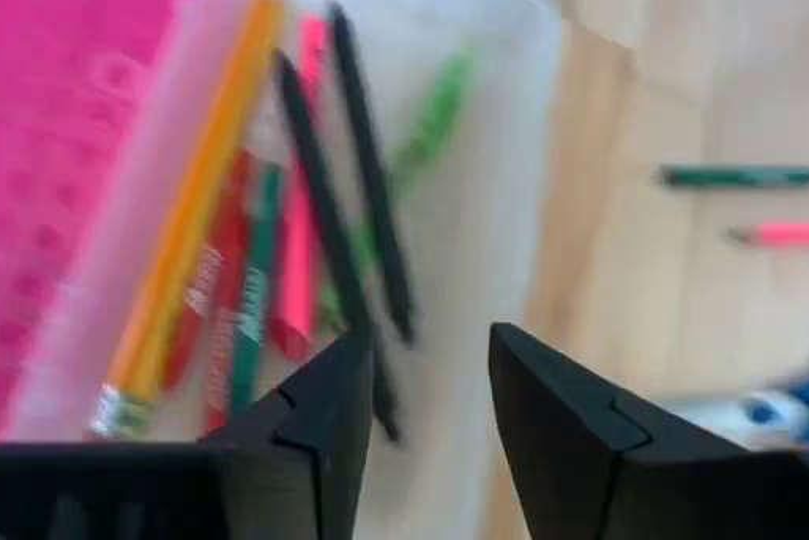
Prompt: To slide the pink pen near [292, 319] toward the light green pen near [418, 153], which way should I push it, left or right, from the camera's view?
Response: right

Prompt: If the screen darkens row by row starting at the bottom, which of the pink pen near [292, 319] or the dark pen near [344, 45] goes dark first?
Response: the pink pen

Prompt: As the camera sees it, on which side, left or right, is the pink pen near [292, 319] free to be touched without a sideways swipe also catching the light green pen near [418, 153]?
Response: left

